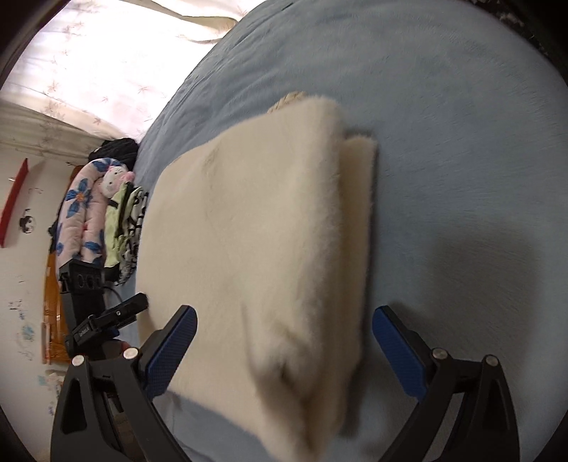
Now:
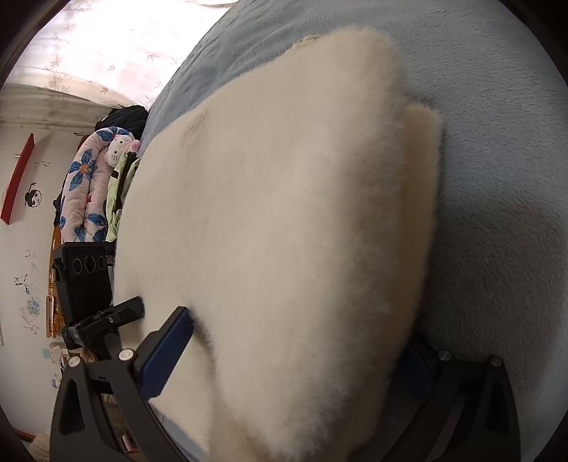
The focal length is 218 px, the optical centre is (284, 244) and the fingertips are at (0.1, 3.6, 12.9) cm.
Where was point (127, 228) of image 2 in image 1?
[145, 246]
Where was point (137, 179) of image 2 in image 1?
[152, 202]
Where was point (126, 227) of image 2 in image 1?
[145, 245]
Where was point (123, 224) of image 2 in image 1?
[142, 242]
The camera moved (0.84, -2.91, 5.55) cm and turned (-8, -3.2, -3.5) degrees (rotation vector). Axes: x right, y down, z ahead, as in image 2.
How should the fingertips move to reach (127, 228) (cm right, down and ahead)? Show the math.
Match in image 1: (145, 246)
Lens distortion: too large to triangulate
Estimated depth ≈ 17.7 cm
Right of the camera ≈ -15.8 cm
Down from the camera ≈ -1.6 cm
From the fingertips = (right, down, depth) - fingertips = (-15.8, -1.6, 17.7) - (0.1, 3.6, 12.9) = (-15.9, -5.2, 4.8) cm
Between the fingers? no
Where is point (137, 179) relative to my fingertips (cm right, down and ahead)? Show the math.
Match in image 1: (152, 202)
Lens distortion: too large to triangulate
Estimated depth ≈ 19.8 cm
Right of the camera ≈ -16.8 cm
Down from the camera ≈ -7.4 cm
From the fingertips = (right, down, depth) - fingertips = (-16.8, -7.4, 19.8) - (0.1, 3.6, 12.9) = (-16.9, -11.0, 6.9) cm
Between the fingers? no
